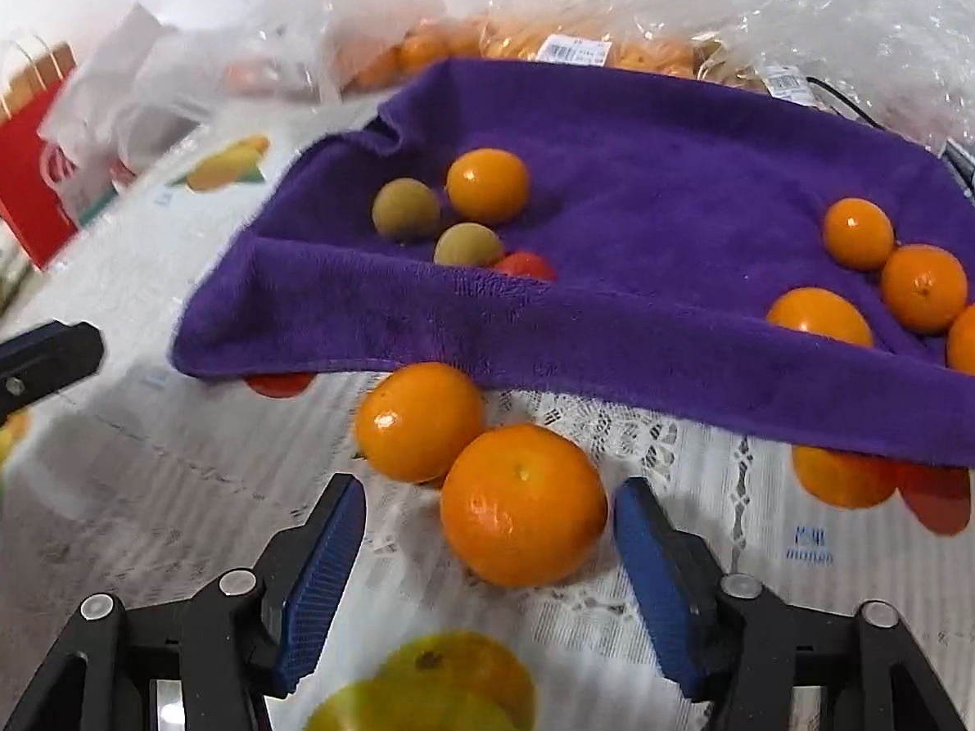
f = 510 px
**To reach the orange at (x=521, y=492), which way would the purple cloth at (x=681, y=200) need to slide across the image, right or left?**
left

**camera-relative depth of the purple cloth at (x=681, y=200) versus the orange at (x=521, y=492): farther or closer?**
farther

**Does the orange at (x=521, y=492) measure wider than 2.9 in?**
No

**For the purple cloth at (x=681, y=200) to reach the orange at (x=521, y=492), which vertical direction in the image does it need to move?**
down

